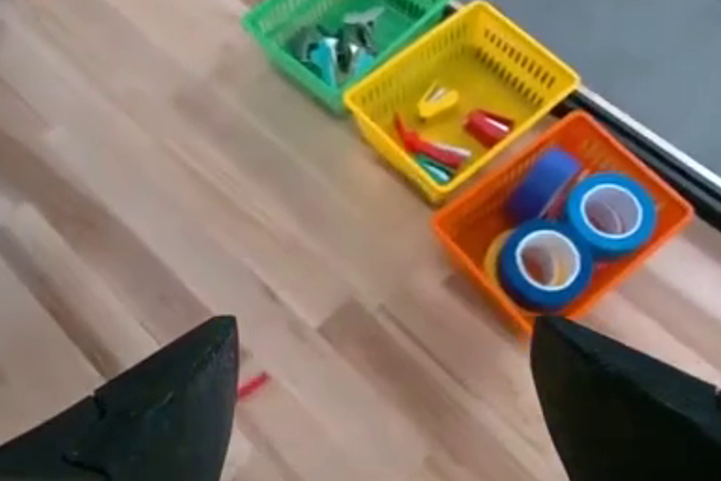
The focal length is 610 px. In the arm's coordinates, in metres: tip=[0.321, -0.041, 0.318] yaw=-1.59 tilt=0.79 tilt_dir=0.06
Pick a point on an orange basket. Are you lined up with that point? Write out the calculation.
Orange basket: pixel (469, 223)
Spot straight below the gripper: (394, 466)
Offset right in the image: about 0.063 m
Offset up in the image: about 0.172 m
Image right, in the arm's axes = (cos(yaw), sin(yaw)) = (cos(-1.59), sin(-1.59)) = (-0.019, -1.000)
Image up, in the arm's axes = (-sin(yaw), cos(yaw)) = (1.000, -0.019)
Move = offset right * image right + offset up * image up = 0.063 * (-0.019, -1.000) + 0.172 * (1.000, -0.019) = (0.171, -0.066) m
Target = tip + move = (0.321, -0.041) + (0.171, -0.066) = (0.492, -0.107) m
Distance to move = sqrt(0.171^2 + (-0.066)^2) = 0.183 m
Lined up (within 0.02 m)? 0.183 >= 0.02, so no
